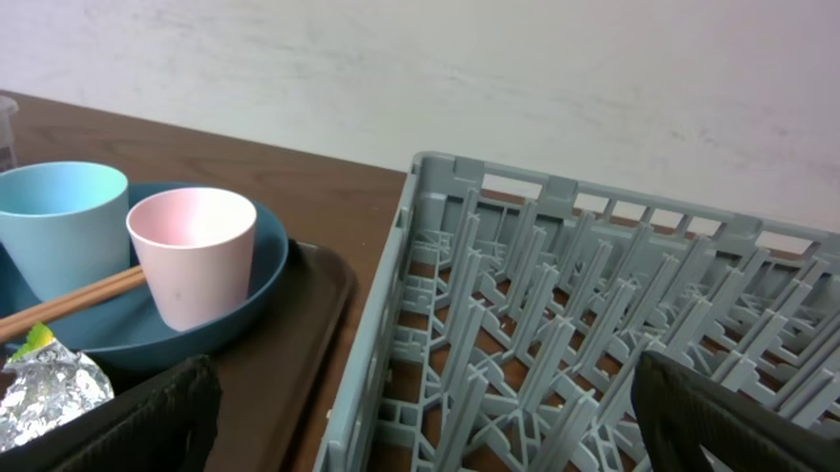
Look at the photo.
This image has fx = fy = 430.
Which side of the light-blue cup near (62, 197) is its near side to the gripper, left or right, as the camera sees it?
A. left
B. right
B.
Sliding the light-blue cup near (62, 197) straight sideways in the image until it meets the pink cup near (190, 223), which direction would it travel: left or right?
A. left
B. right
B.
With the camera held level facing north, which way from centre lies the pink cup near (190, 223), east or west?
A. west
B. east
A.
